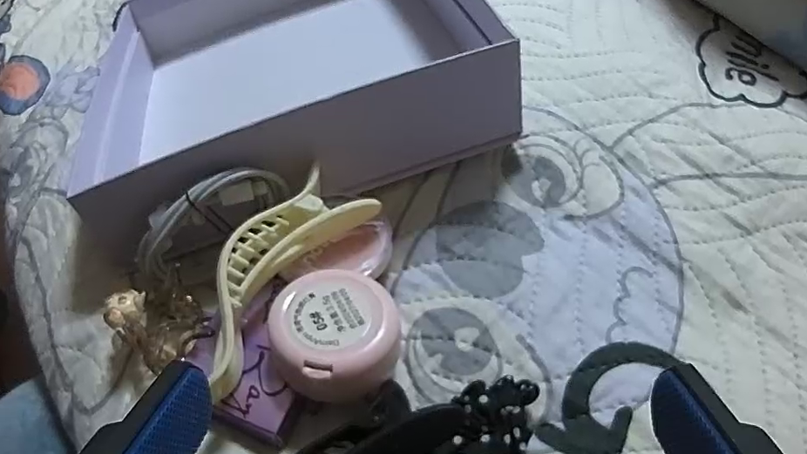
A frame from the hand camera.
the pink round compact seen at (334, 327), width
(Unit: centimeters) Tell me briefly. Best guess: 4.7 cm.
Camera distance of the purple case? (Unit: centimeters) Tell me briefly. Estimated at 18.3 cm.
